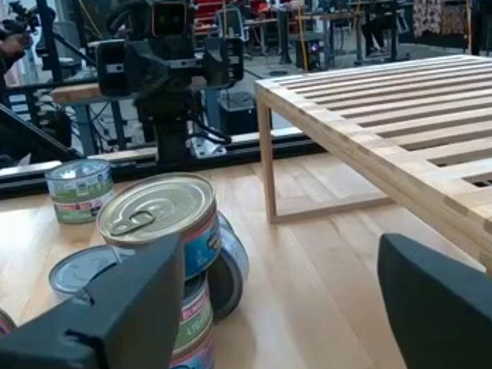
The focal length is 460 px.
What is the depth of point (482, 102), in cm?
30.9
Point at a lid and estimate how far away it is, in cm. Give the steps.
Position in the image: (167, 202)
Endpoints: (99, 226), (212, 189)
Size in the image = sqrt((212 - 99)^2 + (226 - 189)^2) = 119 px
True size: about 8.3 cm
Depth = focal length * true size / size in the image = 460 * 8.3 / 119 = 32.1 cm
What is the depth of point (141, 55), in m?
0.54
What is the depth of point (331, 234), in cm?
51.0
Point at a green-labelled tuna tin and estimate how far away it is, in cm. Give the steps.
Position in the image: (78, 180)
Endpoints: (51, 197), (112, 185)
Size in the image = sqrt((112 - 51)^2 + (197 - 185)^2) = 62 px
True size: about 7.9 cm
Depth = focal length * true size / size in the image = 460 * 7.9 / 62 = 58.6 cm
